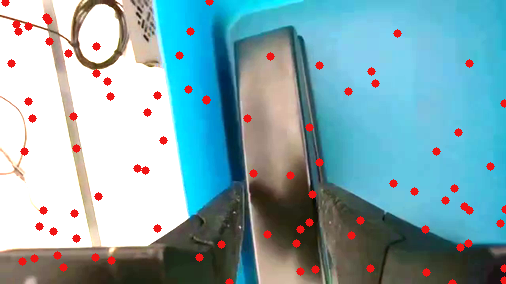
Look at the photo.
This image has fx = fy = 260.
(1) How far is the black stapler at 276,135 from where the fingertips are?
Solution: 26 mm
